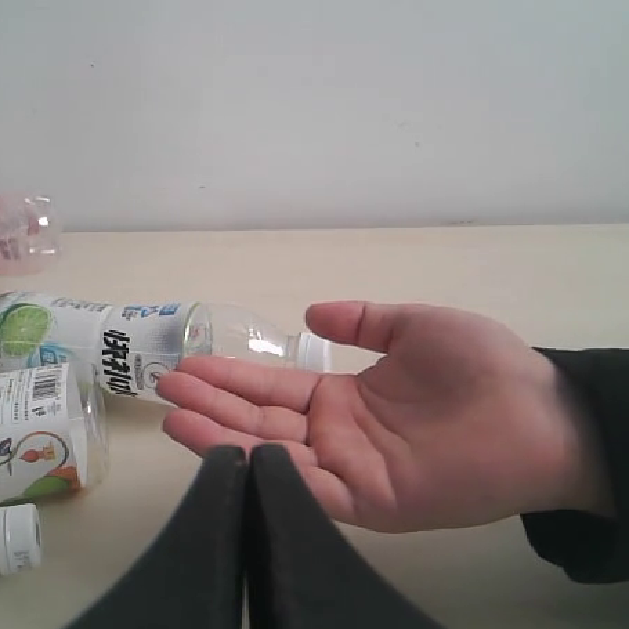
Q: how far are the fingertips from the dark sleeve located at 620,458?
approximately 152 mm
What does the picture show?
An open hand is held out palm up in front of a dark gripper, with several plastic bottles lying on a pale table to the left.
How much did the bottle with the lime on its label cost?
The photo can't show what that bottle cost.
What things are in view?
There are several plastic bottles, a hand with a dark sleeve, a dark gripper, a pale tabletop and a plain whitish wall.
